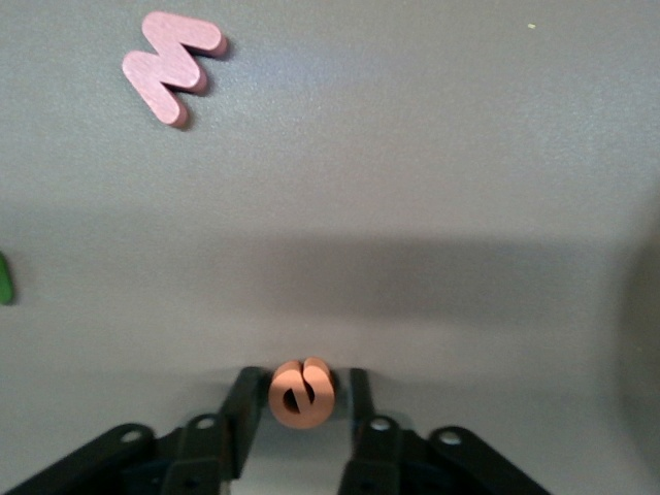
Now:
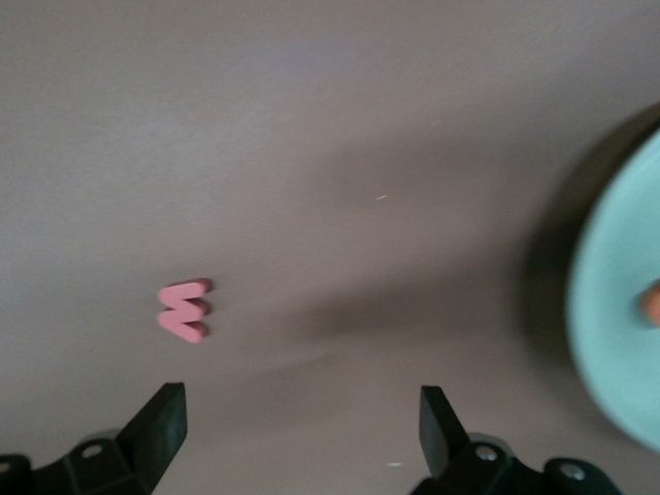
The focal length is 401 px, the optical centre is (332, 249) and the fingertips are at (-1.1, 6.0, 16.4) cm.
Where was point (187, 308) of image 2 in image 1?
[181, 62]
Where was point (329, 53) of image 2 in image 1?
out of view
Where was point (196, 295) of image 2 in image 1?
[205, 45]
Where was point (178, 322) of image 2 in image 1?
[157, 78]
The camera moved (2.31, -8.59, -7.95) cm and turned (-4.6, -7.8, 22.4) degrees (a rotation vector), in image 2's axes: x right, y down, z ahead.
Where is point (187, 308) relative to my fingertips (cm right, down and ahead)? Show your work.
Match in image 1: (181, 62)
Lens distortion: small
Corrected for the turn = (181, 62) rotated by (4.6, 7.8, -22.4) degrees = (172, 94)
Parallax in y = 94 - 308 = -214 px
Pixels from centre = 94 - 249 = -155 px
Depth = (focal length * move down - pixels from centre * move ahead) / parallax = (401 * (-8.59) - (-155) * (-7.95)) / (-214) = (-3444.59 - 1232.25) / (-214) = -4676.84 / (-214) = 21.9 cm
Right of the camera = (x - centre x) * depth / focal length = (187 - 332) * 21.9 / 401 = -7.9 cm
Down from the camera = (y - centre y) * depth / focal length = (308 - 249) * 21.9 / 401 = 3.2 cm
Offset = (right, down, depth) - fingertips = (-7.9, 3.2, 21.9) - (-1.1, 6.0, 16.4) = (-6.8, -2.8, 5.5) cm
Between the fingers? no
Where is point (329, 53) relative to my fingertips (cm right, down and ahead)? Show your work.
Match in image 1: out of view, so can't triangulate
Estimated depth: about 18.6 cm
Right of the camera = (x - centre x) * depth / focal length = (329 - 332) * 18.6 / 401 = -0.1 cm
Down from the camera = (y - centre y) * depth / focal length = (53 - 249) * 18.6 / 401 = -9.1 cm
Offset = (right, down, depth) - fingertips = (-0.1, -9.1, 18.6) - (-1.1, 6.0, 16.4) = (1.0, -15.1, 2.2) cm
Between the fingers? no
